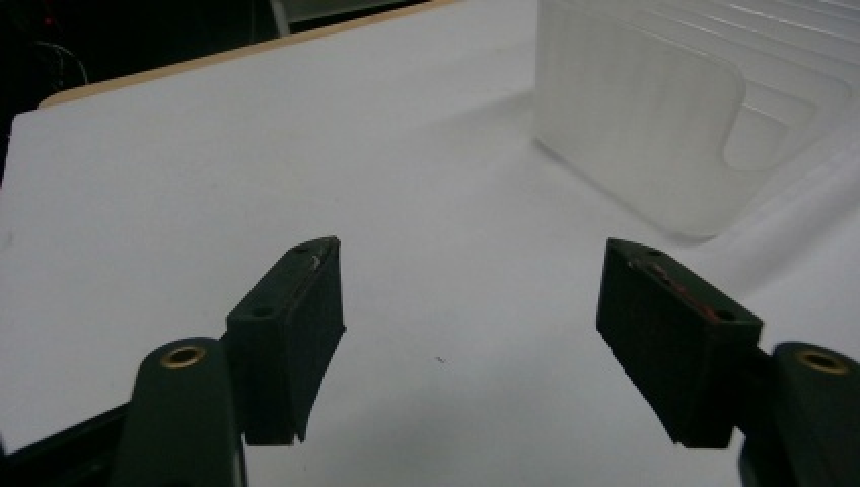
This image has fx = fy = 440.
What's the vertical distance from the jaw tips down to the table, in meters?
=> I'd estimate 0.084 meters.
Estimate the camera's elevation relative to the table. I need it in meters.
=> The camera is at 0.172 meters.
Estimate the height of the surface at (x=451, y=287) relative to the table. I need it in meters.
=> It's 0.000 meters up.
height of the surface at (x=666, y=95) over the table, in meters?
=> It's 0.072 meters up.
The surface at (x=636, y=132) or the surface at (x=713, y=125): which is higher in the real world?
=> It's the surface at (x=713, y=125).
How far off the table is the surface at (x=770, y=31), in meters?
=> It's 0.042 meters up.
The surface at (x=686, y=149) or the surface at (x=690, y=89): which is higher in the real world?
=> It's the surface at (x=690, y=89).
